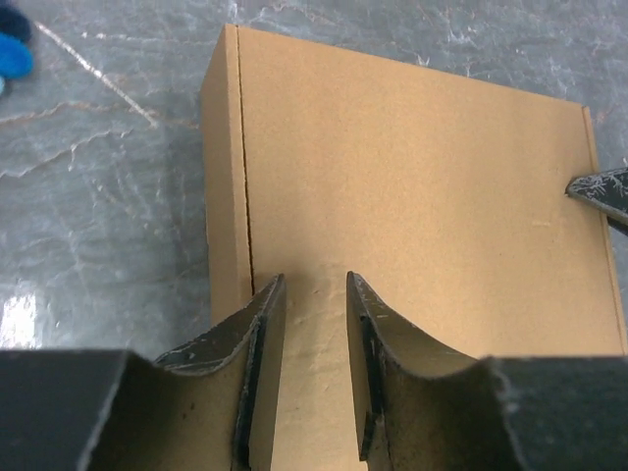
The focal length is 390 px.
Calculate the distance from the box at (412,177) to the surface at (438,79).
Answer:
about 6.1 centimeters
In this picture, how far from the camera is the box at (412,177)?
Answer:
about 19.1 centimeters
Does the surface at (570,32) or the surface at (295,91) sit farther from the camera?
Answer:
the surface at (570,32)
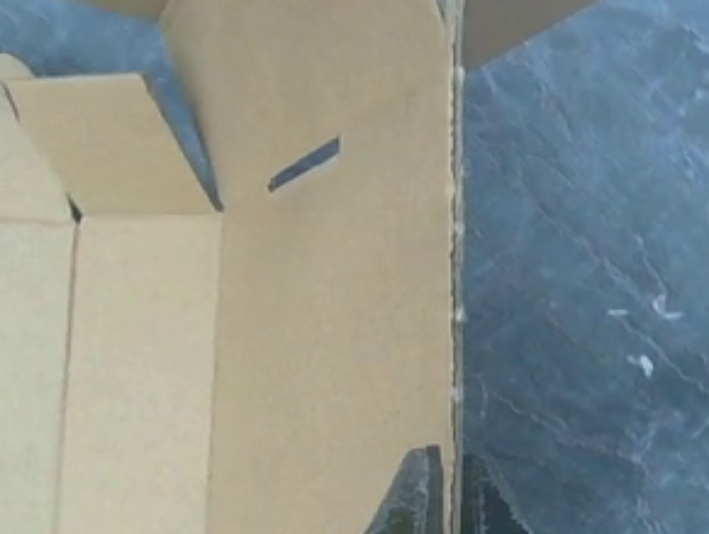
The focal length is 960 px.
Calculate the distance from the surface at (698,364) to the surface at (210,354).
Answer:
about 18.5 centimeters
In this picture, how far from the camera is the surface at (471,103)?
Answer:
about 38.7 centimeters
